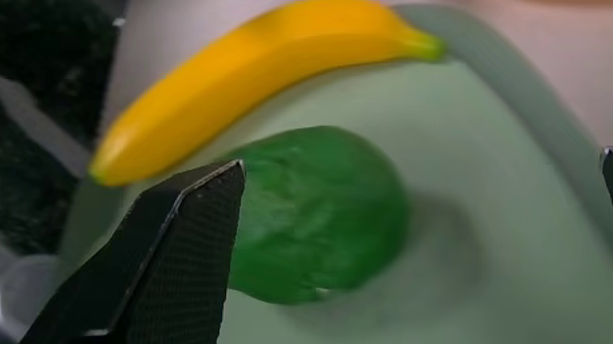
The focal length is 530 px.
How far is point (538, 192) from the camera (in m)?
0.186
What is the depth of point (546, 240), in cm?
17.4
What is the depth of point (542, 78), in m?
0.222
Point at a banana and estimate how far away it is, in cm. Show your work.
Pixel: (309, 36)
Endpoints: (103, 138), (396, 17)
Size in pixels = √((396 − 103)² + (138 − 17)²) = 317 px
Physical size ≈ 13.8 cm
Depth = focal length × physical size / size in pixels = 530 × 13.8 / 317 = 23.1 cm
